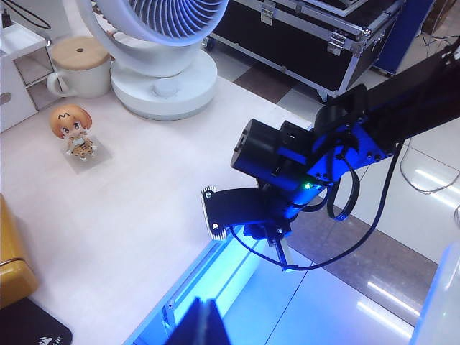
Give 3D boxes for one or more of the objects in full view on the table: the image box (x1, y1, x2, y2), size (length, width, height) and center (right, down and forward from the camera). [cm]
orange-haired anime figurine: [50, 104, 97, 161]; [5.2, 4.0, 9.7]; [-23.9, -5.3, 51.8] cm

